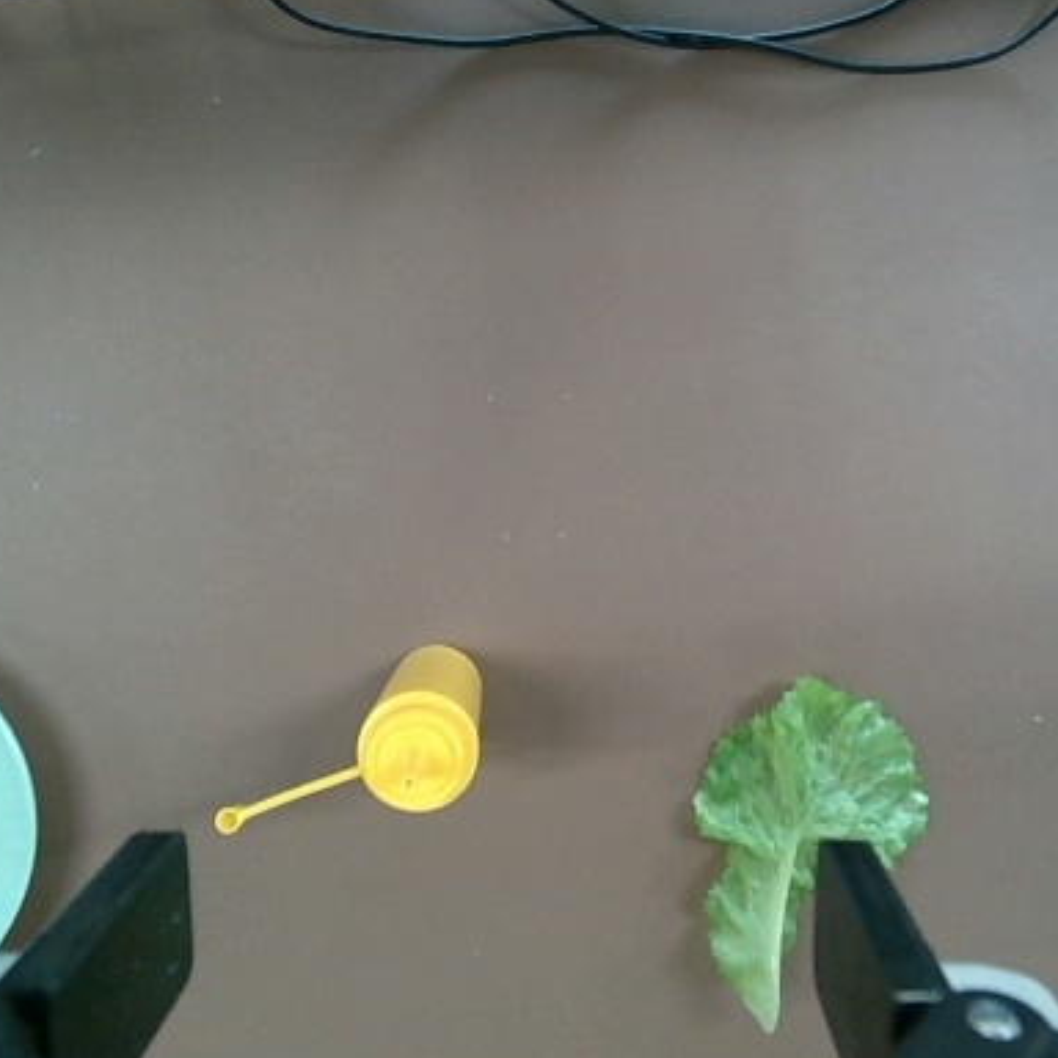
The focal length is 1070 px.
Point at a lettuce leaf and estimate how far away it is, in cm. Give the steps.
Position in the image: (816, 767)
Edges: (712, 931), (881, 706)
Apparent size = √((881 - 712)² + (931 - 706)²) = 281 px
Physical size ≈ 14.6 cm
Depth = focal length · physical size / apparent size = 1070 · 14.6 / 281 = 55.6 cm
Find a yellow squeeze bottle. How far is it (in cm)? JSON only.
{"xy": [420, 731], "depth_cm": 41.2}
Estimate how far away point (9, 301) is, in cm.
55.0
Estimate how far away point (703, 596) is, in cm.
57.1
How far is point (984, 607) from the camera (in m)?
0.58
